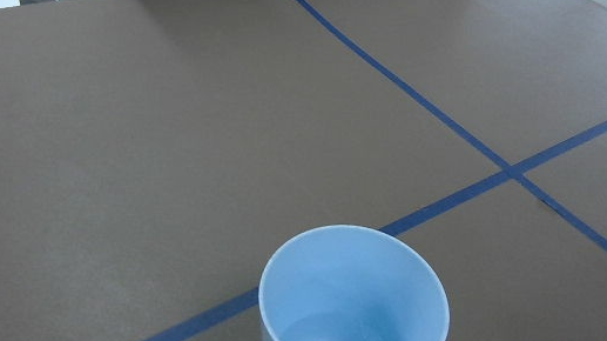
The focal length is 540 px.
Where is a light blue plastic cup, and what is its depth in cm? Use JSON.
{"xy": [353, 306], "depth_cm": 26.8}
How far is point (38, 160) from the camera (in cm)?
37.2
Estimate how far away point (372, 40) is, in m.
0.572
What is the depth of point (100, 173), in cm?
36.9
